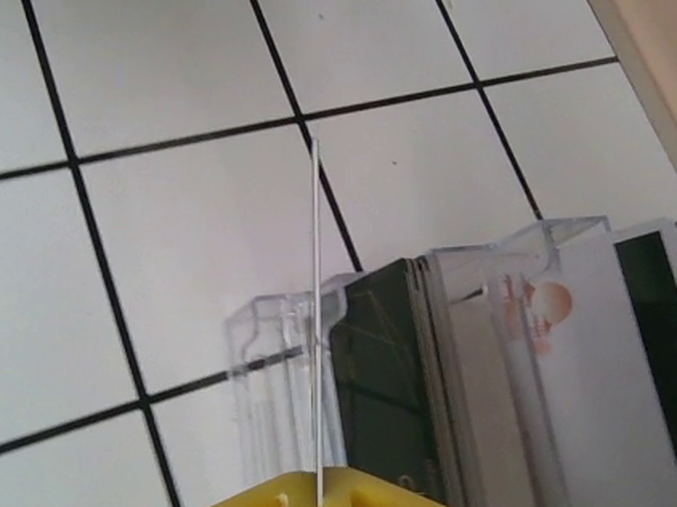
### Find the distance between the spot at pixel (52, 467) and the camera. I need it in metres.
0.21 m.

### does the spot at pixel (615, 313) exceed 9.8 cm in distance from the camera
Yep.

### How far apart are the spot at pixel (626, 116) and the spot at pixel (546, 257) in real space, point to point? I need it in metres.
0.20 m.

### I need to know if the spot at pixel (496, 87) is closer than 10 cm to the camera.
Nope.

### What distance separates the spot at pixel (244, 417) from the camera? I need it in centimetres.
24 cm.

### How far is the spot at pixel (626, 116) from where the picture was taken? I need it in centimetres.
35 cm.

